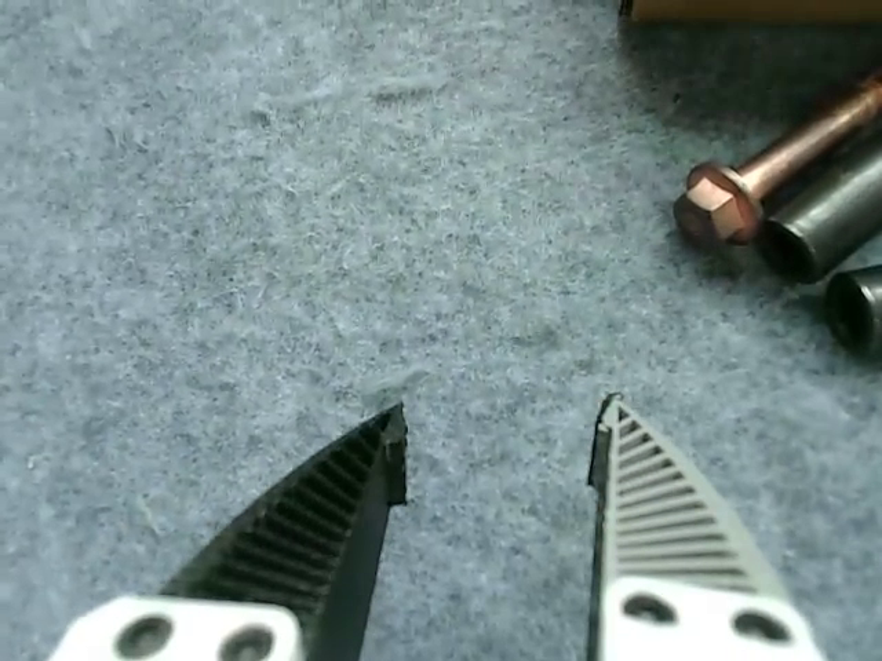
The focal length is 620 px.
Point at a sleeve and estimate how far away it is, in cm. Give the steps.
Location: (834, 219)
Edges: (813, 182), (862, 245)
Size in the image = √((862 − 813)² + (245 − 182)²) = 80 px
Real size ≈ 1.6 cm
Distance = focal length × real size / size in the image = 620 × 1.6 / 80 = 12.4 cm
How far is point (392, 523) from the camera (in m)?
0.15
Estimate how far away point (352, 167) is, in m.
0.16
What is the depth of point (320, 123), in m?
0.17
